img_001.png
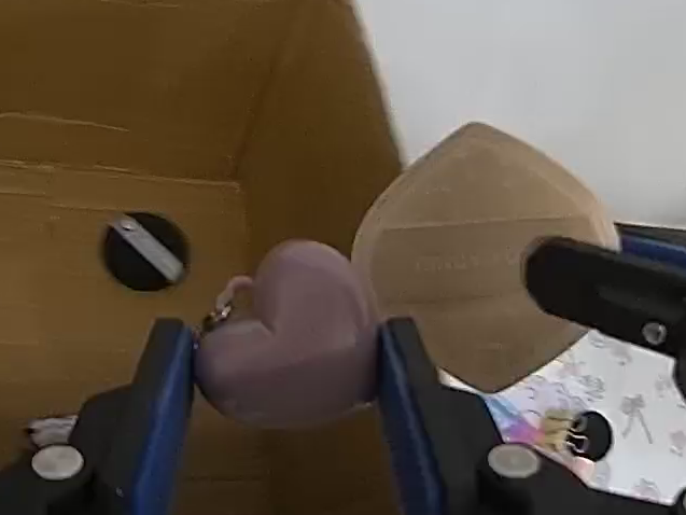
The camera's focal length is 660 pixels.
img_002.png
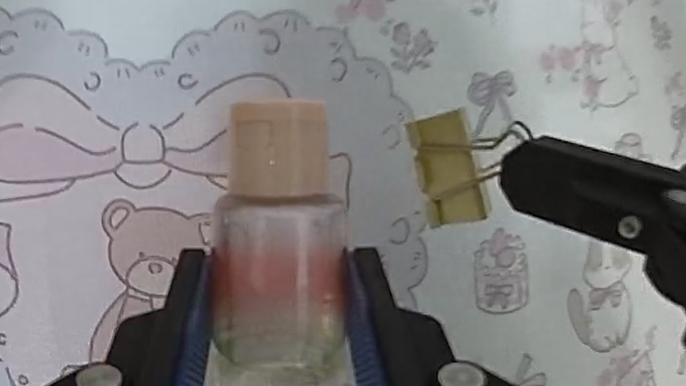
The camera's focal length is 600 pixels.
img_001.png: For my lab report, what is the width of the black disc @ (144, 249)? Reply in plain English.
The estimated width of the black disc @ (144, 249) is 5.7 centimeters.
